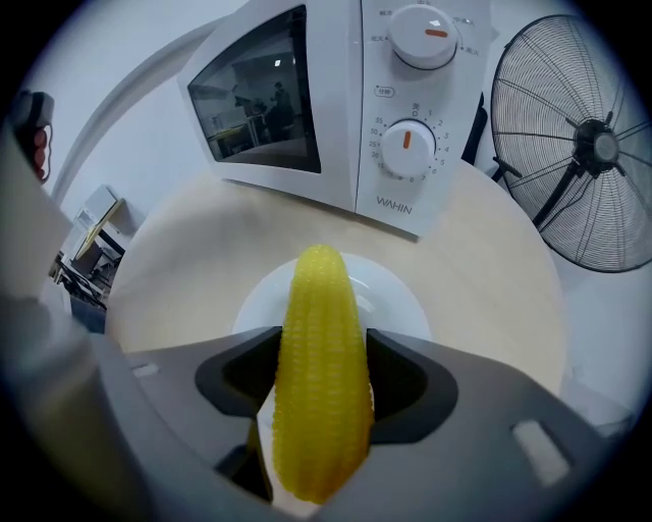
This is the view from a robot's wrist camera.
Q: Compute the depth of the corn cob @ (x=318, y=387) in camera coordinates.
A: Roughly 5.9 cm.
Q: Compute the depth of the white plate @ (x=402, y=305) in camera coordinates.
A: Roughly 11.6 cm.
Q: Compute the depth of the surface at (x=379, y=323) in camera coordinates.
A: Roughly 11.8 cm.
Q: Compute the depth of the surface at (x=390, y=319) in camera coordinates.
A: Roughly 11.6 cm.
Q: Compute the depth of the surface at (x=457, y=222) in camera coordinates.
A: Roughly 18.0 cm.
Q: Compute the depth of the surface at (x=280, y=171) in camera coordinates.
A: Roughly 19.1 cm.
